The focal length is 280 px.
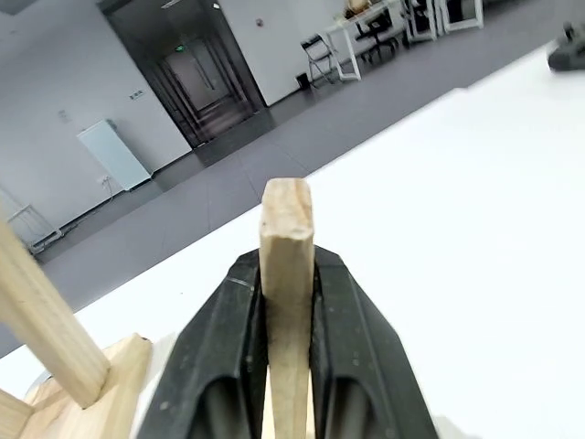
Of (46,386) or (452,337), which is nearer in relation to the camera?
(452,337)

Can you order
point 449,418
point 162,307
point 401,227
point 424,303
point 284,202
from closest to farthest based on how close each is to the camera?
point 284,202 → point 449,418 → point 424,303 → point 401,227 → point 162,307

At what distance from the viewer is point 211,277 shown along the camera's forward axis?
345 mm

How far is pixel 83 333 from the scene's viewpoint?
0.783 ft

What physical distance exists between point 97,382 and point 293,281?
0.260 metres

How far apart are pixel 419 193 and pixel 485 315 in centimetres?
15.1

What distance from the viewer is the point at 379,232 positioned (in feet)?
0.887

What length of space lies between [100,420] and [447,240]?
30.9 centimetres

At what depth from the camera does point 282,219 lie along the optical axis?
0.068m

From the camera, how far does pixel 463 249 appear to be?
215 millimetres

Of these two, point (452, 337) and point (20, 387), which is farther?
point (20, 387)

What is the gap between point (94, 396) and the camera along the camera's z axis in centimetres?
22.9

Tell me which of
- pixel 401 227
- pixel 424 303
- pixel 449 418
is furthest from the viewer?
pixel 401 227

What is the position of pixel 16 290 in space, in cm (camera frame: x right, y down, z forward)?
(-19.1, 3.8, 19.2)

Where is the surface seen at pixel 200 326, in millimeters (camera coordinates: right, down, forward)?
(-20, 20, 61)

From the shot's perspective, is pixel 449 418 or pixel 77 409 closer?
pixel 449 418

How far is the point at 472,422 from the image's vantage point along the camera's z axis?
0.136 m

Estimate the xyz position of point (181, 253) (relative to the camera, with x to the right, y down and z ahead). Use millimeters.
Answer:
(-171, 29, 435)

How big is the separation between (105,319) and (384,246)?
38.2 cm

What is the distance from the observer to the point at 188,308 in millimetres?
316

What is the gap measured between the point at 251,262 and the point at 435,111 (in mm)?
449

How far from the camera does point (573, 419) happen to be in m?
0.120

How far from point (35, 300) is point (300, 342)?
0.231 metres
